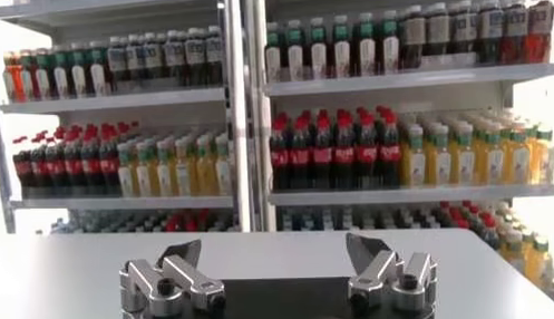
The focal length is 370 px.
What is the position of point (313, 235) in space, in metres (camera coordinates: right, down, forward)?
(0.067, 0.140, 0.672)

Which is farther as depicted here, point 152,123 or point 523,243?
point 152,123

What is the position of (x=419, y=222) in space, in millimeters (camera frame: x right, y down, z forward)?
(485, 215, 1254)

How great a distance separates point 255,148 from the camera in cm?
112.4

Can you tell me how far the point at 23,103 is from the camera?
126.2cm

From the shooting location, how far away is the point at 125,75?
124.7 centimetres

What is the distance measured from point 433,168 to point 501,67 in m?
0.340

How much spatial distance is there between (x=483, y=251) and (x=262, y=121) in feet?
2.448

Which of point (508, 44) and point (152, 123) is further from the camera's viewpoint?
point (152, 123)

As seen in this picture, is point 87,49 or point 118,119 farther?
point 118,119

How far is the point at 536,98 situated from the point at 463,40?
49.2 cm

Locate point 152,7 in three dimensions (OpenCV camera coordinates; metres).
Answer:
(-0.447, -0.542, 1.290)

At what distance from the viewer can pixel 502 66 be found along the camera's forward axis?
1057mm

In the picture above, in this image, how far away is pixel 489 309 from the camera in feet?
1.398

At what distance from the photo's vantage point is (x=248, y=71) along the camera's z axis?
113.5cm

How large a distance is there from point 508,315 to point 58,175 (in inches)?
53.89

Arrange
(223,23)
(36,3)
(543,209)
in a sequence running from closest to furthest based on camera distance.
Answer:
1. (223,23)
2. (36,3)
3. (543,209)

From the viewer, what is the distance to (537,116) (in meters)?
1.350

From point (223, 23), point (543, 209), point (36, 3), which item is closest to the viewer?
point (223, 23)

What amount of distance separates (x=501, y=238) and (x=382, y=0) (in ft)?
2.987

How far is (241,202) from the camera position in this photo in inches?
42.99

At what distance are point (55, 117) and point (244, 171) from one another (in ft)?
3.764

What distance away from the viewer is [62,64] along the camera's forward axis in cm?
125.9
